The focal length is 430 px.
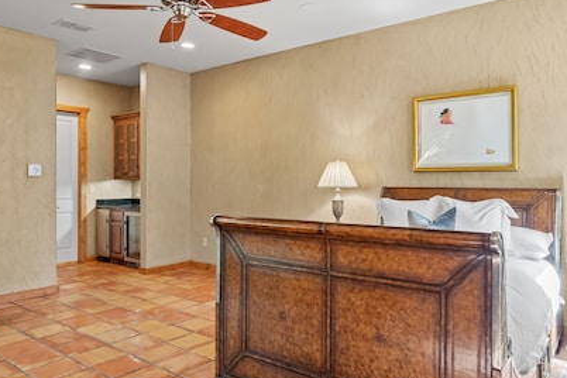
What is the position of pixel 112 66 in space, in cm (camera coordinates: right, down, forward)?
(-234, -169, 619)

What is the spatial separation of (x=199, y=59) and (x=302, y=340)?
14.7 ft

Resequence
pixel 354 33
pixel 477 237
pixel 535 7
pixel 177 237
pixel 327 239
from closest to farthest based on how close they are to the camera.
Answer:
1. pixel 477 237
2. pixel 327 239
3. pixel 535 7
4. pixel 354 33
5. pixel 177 237

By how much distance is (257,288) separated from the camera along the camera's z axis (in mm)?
2385

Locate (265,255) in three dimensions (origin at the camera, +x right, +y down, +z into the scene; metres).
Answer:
(-0.08, 0.35, 2.33)

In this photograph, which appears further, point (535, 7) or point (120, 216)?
point (120, 216)

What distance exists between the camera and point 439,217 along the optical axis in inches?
126

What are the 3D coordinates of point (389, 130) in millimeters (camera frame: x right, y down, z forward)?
(1098, -599, 4346)

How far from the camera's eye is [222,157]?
604 cm

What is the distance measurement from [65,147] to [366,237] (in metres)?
6.13

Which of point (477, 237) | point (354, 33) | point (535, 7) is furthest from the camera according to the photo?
point (354, 33)

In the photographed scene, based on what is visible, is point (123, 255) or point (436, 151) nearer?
point (436, 151)

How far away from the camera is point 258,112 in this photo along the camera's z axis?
18.3ft

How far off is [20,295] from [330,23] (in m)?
4.30

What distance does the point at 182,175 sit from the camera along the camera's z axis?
6386mm

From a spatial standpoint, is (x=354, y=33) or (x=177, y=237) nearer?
(x=354, y=33)

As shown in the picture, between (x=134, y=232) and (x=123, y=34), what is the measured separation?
2.91m

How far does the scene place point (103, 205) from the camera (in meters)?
7.05

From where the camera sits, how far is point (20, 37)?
15.9 ft

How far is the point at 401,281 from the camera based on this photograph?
5.96 ft

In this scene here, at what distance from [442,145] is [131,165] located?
15.9 ft

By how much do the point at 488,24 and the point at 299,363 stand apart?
324 centimetres

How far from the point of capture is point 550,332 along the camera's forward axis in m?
2.59
